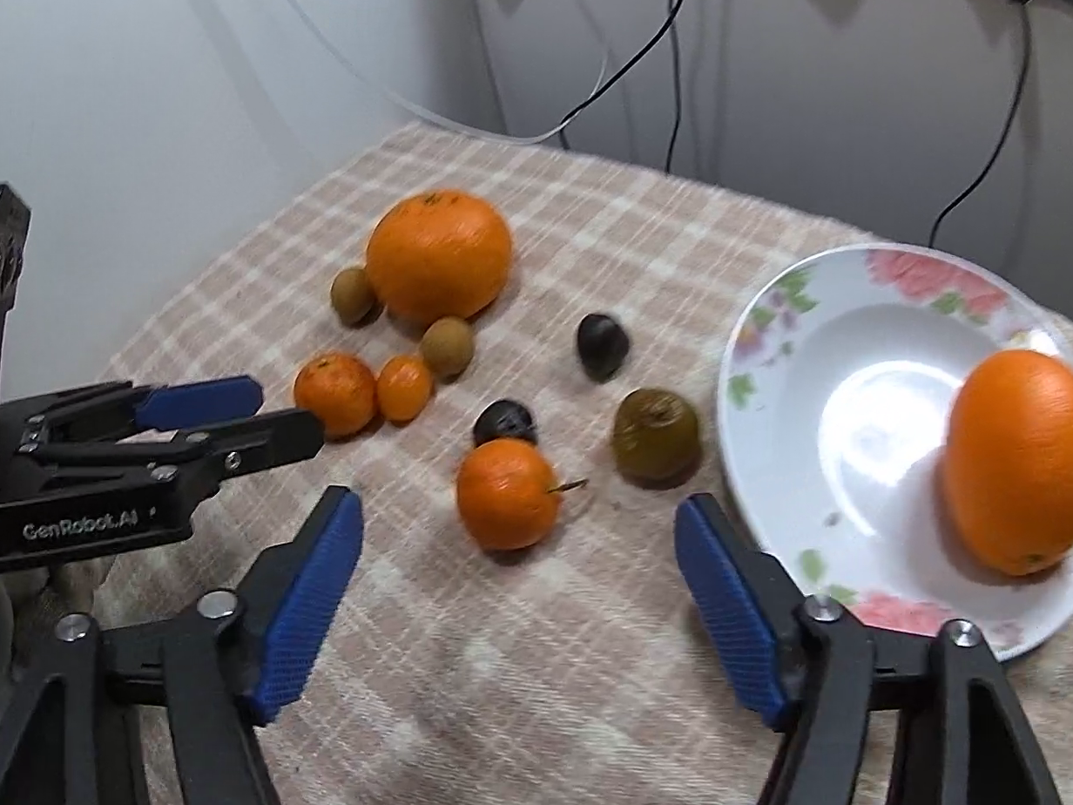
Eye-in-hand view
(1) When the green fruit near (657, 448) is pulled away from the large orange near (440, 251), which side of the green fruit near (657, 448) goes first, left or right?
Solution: right
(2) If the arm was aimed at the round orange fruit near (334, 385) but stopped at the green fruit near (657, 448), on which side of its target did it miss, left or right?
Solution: right
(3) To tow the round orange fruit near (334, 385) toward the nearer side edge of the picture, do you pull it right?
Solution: no
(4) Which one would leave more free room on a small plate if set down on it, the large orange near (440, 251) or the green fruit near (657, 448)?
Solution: the green fruit
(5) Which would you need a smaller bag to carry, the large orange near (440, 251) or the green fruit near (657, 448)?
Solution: the green fruit
